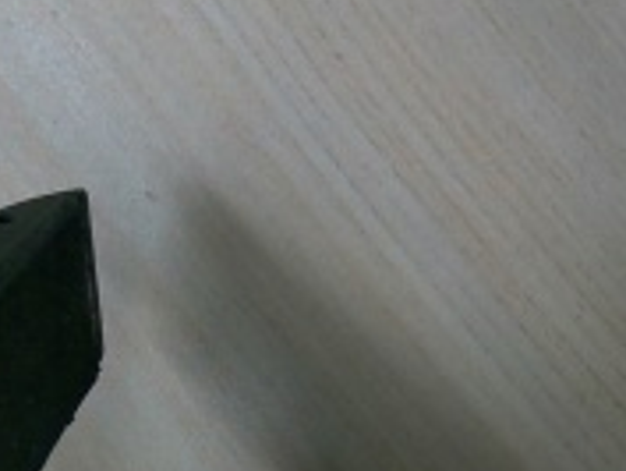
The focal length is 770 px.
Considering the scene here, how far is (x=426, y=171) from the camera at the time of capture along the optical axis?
0.107 meters

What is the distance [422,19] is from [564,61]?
0.067ft

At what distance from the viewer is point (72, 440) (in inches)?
4.66

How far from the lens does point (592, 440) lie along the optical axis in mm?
108

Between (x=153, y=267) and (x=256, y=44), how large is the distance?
3.6 centimetres

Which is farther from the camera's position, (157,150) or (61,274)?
(157,150)

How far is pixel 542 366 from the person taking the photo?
108 millimetres

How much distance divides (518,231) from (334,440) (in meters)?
0.040

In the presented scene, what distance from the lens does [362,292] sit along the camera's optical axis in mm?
110

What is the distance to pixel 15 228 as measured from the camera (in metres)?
0.080

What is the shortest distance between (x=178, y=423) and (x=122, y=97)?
0.158 feet

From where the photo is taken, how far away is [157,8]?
0.362 ft

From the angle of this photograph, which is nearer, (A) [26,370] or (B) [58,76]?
(A) [26,370]

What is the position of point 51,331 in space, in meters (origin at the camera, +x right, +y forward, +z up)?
(-0.027, 0.081, -0.010)

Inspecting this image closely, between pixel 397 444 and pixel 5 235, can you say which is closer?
pixel 5 235

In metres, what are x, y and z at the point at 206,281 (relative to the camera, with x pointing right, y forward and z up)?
(-0.015, 0.113, -0.006)

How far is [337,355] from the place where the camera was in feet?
0.366

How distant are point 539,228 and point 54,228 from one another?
0.063 m

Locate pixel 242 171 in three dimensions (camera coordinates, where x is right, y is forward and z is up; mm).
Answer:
(-10, 111, 9)

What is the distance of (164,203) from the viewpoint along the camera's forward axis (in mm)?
113

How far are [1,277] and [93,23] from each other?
2.10 inches
